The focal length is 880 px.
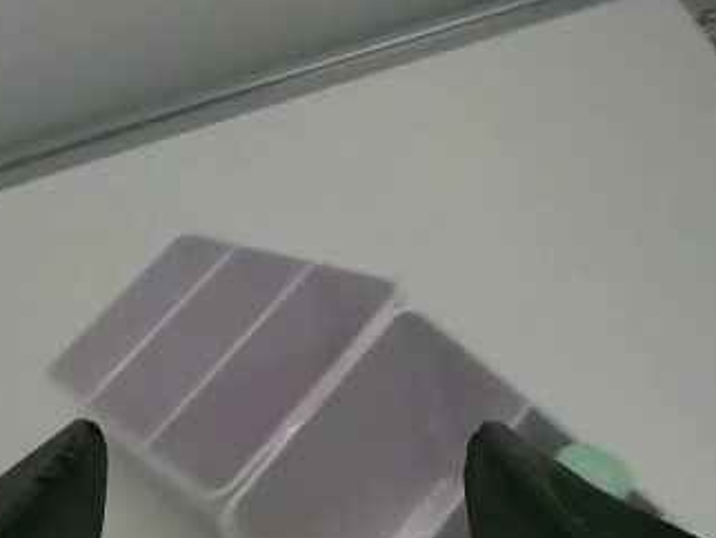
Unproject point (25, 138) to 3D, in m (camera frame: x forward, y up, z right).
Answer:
(0.604, 0.091, -0.234)

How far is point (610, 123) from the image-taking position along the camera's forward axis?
1.610 ft

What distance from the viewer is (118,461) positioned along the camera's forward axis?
421 mm

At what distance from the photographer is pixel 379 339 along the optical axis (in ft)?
0.923

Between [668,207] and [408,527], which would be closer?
[408,527]

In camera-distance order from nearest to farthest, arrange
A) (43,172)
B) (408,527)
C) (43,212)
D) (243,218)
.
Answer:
(408,527) → (243,218) → (43,212) → (43,172)

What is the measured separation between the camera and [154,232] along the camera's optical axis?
0.504m

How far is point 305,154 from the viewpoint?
0.519 m

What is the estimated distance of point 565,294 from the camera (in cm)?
43.3

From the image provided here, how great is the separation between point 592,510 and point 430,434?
0.587 feet

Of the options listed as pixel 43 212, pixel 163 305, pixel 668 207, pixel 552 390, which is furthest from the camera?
pixel 43 212

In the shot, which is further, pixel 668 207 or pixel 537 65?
pixel 537 65

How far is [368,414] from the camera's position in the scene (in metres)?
0.275

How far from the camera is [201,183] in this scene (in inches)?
20.52

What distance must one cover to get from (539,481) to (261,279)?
239 millimetres

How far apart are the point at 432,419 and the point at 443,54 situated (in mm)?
322

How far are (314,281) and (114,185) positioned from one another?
0.257 metres

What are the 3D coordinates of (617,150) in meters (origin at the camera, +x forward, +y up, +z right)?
(0.480, 0.063, 0.137)

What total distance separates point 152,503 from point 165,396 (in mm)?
115

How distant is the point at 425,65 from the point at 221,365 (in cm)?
29.7

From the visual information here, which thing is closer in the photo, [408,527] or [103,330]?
[408,527]

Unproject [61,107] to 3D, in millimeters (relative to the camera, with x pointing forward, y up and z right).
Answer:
(592, 111, -204)

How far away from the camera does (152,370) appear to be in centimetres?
33.1
